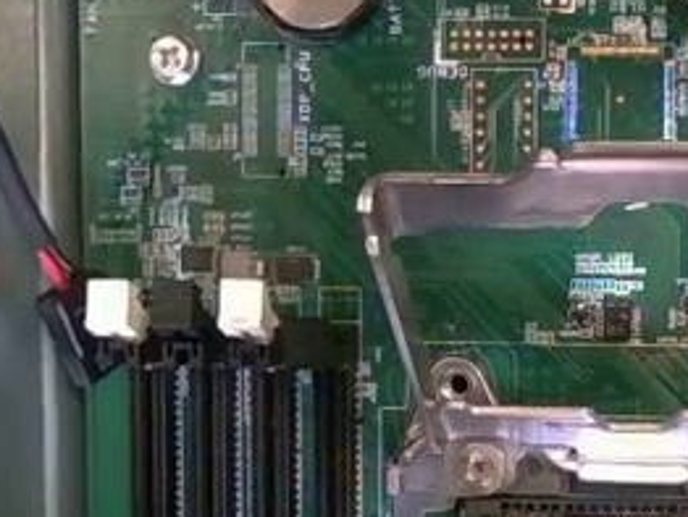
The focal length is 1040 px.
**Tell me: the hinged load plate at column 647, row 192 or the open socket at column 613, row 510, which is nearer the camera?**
hinged load plate

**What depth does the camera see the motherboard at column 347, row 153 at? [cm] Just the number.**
17.4

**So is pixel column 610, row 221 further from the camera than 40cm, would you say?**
No.

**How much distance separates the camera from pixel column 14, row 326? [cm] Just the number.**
17.0

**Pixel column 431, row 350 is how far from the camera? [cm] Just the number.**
17.0

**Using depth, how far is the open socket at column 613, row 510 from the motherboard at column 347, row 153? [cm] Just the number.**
7.2

